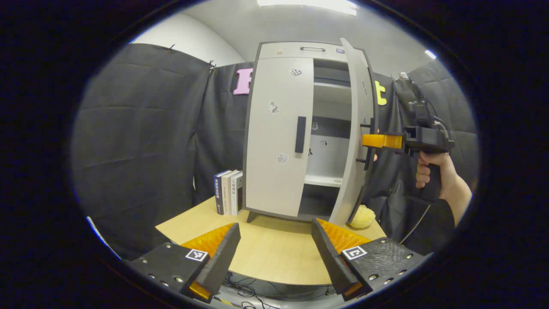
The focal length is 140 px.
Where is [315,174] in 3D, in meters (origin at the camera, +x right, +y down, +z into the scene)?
(0.211, 0.105, 0.661)

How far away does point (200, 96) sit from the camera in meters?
1.02

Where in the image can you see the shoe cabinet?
(279, 137)

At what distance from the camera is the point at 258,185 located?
59.8cm

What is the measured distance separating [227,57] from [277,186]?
2262 mm

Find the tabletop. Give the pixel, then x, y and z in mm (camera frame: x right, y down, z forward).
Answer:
[266, 253], at (-32, 469, 442)

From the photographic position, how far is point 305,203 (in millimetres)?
729

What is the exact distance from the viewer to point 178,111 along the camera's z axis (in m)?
0.84

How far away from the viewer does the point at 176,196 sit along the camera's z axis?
89.2 centimetres

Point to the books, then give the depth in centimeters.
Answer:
[227,197], 71.0 centimeters

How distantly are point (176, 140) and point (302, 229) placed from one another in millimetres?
1112

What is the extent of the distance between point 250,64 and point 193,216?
1455 millimetres

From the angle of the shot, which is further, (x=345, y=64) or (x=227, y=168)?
(x=227, y=168)

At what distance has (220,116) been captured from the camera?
1077 millimetres

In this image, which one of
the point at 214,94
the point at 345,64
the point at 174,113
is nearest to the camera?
the point at 345,64

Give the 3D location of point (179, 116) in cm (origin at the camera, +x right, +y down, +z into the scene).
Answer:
(-75.1, -36.0, 85.7)

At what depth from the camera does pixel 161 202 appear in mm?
756

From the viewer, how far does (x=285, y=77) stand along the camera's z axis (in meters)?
0.48

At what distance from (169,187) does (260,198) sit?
2.618 ft

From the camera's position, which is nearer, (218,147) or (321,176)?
(321,176)
